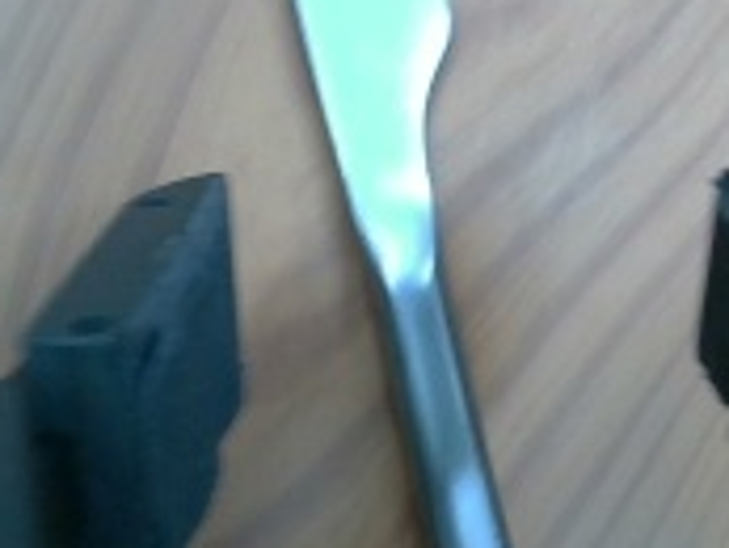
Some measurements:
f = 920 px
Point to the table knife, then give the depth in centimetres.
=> 423,297, 13.5 cm
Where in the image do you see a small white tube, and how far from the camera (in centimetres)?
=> small white tube not visible
